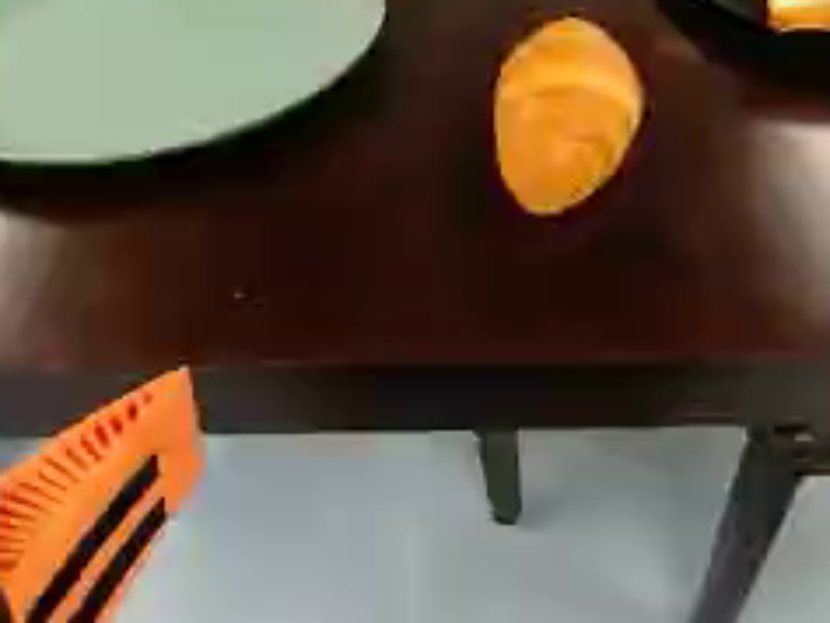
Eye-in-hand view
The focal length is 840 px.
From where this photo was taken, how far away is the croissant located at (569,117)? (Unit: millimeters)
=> 358 mm, roughly.
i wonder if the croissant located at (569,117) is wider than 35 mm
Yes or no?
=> Yes.
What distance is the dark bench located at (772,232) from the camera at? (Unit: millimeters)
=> Somewhere near 357 mm.
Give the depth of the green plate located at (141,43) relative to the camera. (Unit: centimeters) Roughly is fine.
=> It's 47 cm away.
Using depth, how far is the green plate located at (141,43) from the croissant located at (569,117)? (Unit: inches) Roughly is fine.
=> Somewhere around 10 in.
